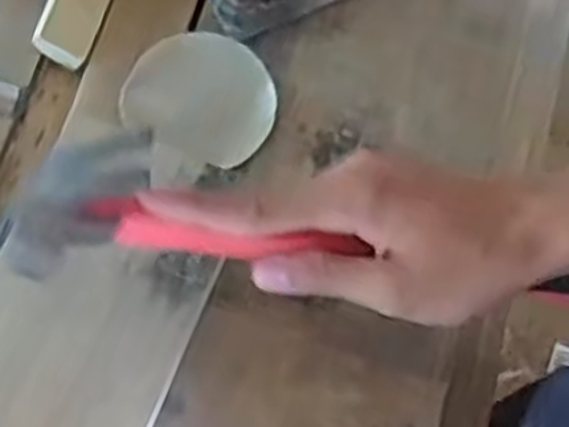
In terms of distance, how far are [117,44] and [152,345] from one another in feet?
0.659

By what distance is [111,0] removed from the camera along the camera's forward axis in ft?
1.927

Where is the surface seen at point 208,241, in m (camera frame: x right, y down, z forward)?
(-0.034, 0.013, 0.412)

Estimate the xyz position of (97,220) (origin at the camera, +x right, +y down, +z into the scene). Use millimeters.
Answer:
(-81, 3, 391)

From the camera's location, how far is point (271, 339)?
535mm

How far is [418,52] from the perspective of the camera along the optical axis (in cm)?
61.4

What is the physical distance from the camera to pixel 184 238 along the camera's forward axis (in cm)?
40.8

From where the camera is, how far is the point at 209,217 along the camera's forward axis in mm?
396

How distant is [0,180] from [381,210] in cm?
27.5

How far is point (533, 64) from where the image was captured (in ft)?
2.047

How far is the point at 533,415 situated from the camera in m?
0.534

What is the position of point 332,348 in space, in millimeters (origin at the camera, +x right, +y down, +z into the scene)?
(27, 78, 535)

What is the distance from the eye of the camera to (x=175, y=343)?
500mm

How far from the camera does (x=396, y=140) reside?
591 mm
